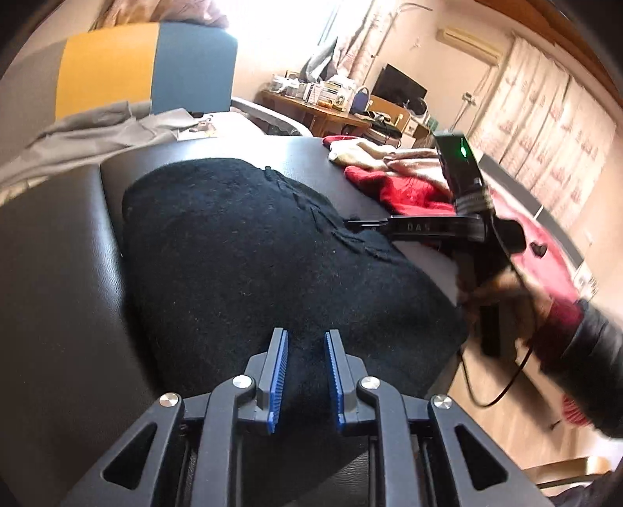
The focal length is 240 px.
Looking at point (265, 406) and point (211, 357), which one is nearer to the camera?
point (265, 406)

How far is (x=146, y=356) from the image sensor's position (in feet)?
0.409

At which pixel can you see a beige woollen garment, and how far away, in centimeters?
[374, 153], 53.6 centimeters

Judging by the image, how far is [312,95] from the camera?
1.202 m

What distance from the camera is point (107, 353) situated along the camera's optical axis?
0.111 meters

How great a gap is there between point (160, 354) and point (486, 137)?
11.037ft

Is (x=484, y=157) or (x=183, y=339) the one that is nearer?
(x=183, y=339)

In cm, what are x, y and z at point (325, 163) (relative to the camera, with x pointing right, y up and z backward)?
(3.2, 19.6, -50.1)

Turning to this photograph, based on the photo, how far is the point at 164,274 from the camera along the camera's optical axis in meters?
0.130

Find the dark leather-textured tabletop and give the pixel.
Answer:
[56, 281]

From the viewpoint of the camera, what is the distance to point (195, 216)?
0.498 feet

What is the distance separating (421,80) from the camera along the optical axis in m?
2.249

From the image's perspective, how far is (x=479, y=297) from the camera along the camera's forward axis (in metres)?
0.178

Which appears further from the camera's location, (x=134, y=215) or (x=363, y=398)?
(x=134, y=215)

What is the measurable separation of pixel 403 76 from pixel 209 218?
283.4 cm

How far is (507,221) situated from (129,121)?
3.119ft

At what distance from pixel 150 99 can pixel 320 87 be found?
3.228ft

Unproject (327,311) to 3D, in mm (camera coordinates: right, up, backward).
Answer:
(10, -36, -146)

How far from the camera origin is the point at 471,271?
0.595 feet

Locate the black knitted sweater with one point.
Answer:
(248,249)
